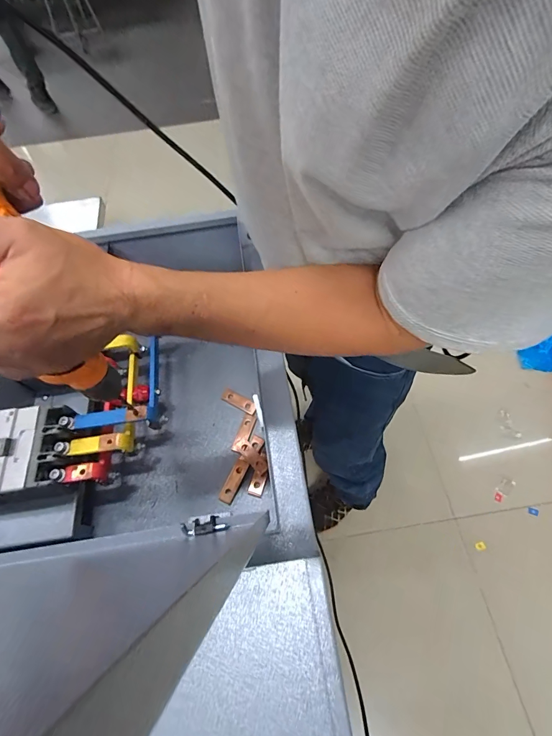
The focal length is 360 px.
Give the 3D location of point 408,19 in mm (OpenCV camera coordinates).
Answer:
(48, -126, 129)

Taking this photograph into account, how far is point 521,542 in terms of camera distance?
41.02 inches

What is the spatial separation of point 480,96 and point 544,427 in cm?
134.9

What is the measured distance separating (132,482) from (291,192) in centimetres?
45.3

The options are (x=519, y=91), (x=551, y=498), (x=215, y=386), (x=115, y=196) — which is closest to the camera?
(x=519, y=91)

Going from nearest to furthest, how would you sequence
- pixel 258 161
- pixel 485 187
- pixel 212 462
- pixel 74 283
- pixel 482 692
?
pixel 485 187, pixel 74 283, pixel 258 161, pixel 212 462, pixel 482 692

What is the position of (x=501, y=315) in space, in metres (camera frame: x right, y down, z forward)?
(0.136, -0.032, 0.216)

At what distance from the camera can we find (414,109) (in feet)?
0.494

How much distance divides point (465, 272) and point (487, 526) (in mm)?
1145

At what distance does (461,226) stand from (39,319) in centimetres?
25.0

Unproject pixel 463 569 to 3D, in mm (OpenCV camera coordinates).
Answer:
(534, 573, 1018)

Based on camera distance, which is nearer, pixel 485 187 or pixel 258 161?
pixel 485 187

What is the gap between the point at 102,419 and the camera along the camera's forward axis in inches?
19.77

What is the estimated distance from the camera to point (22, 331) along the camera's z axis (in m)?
0.222

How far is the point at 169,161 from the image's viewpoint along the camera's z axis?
2.068 m

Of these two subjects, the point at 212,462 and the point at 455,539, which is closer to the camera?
the point at 212,462

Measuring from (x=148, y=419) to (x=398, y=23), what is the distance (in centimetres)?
47.7

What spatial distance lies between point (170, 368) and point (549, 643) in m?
1.170

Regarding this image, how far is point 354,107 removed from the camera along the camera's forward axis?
15.9 centimetres

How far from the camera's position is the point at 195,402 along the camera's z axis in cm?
57.7

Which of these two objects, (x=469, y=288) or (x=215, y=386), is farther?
(x=215, y=386)

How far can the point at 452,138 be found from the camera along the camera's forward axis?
5.70 inches

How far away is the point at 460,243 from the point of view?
0.183m
